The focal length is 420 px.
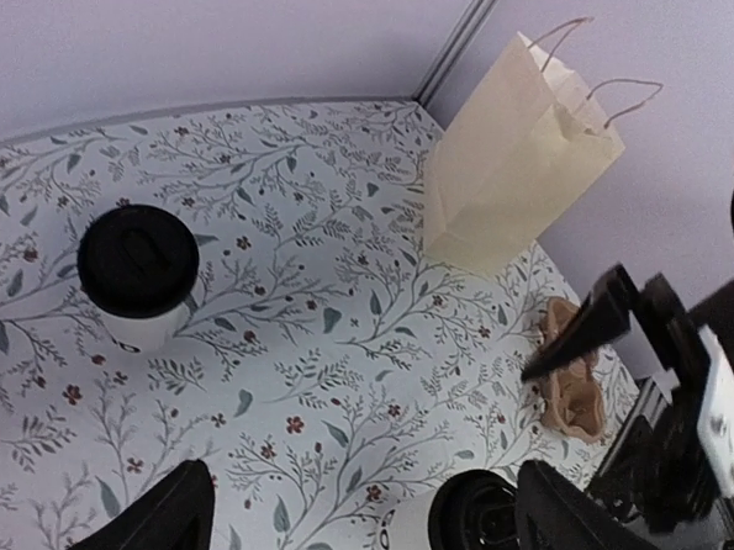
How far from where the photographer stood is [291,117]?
1.970ft

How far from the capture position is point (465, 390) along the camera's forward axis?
1.507 ft

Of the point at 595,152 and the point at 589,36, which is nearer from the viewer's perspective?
the point at 595,152

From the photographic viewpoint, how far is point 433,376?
45.1 cm

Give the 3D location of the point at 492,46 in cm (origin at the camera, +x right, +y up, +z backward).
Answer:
(24.3, 44.0, -70.4)

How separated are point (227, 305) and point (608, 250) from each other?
2.052ft

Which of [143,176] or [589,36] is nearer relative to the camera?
[143,176]

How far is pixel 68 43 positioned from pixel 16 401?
0.380 meters

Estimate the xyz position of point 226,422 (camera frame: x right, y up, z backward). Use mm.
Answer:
(-120, -126, -332)

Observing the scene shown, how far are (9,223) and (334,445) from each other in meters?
0.399

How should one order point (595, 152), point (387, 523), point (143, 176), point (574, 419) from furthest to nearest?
point (574, 419), point (143, 176), point (595, 152), point (387, 523)

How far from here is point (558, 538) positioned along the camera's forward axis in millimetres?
70

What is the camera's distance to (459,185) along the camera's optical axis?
509mm

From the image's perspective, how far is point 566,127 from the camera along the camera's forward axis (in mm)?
378

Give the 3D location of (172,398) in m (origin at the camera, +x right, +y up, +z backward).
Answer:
(-0.165, -0.105, -0.321)

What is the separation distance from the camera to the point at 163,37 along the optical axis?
1.381 ft

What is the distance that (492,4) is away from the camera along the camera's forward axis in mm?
664

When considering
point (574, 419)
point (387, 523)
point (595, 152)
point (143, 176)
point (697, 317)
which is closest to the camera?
point (697, 317)

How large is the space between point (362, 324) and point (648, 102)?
56.7 centimetres

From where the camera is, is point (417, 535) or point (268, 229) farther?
point (268, 229)

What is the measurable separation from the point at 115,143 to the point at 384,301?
38.1 cm

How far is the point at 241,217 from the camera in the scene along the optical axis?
45.8 cm

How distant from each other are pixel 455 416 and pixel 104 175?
1.564 feet
